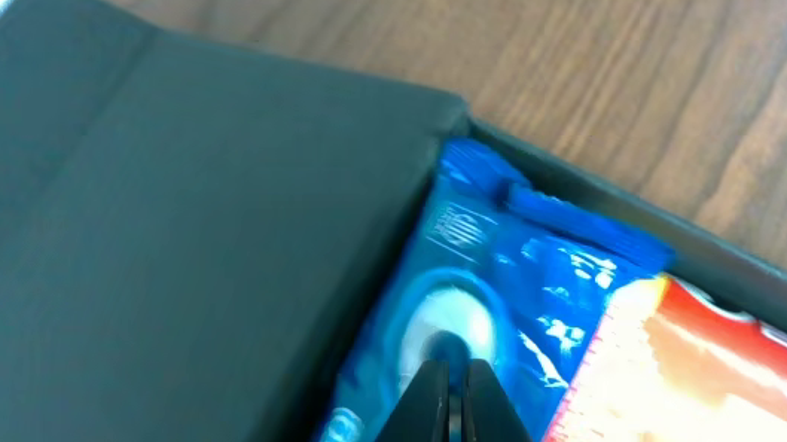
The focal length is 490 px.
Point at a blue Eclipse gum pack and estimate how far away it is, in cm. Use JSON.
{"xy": [516, 262], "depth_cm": 10.6}
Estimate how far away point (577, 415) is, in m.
0.122
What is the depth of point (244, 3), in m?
0.230
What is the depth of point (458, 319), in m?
0.102
